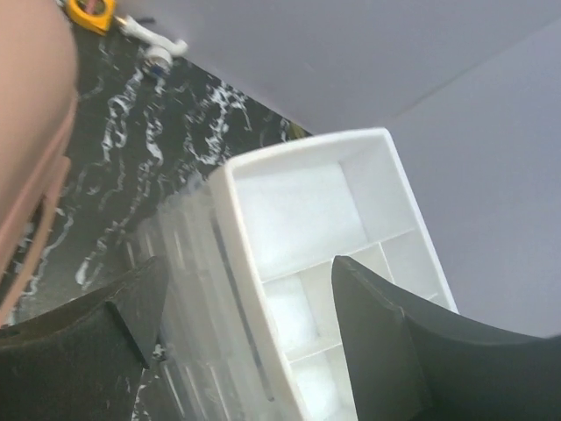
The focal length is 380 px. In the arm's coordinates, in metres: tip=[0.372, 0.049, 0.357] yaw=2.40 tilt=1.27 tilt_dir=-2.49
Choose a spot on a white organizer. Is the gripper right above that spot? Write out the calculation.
White organizer: pixel (308, 201)
Spot straight below the gripper: (162, 296)
Error right in the picture ~ 0.147 m
Error up in the picture ~ 0.103 m
Picture right, in the arm's axes = (cos(yaw), sin(yaw)) = (cos(2.40), sin(2.40)) = (-0.737, 0.675)
Picture up, in the arm's axes = (-sin(yaw), cos(yaw)) = (-0.675, -0.737)
Move = error right * picture right + error up * picture up = 0.147 * (-0.737, 0.675) + 0.103 * (-0.675, -0.737) = (-0.178, 0.023) m
Goal = tip + move = (0.372, 0.049) + (-0.178, 0.023) = (0.194, 0.072) m
Length of the move = sqrt((-0.178)**2 + 0.023**2) = 0.179 m
Lined up (within 0.02 m)? 0.179 >= 0.02, so no
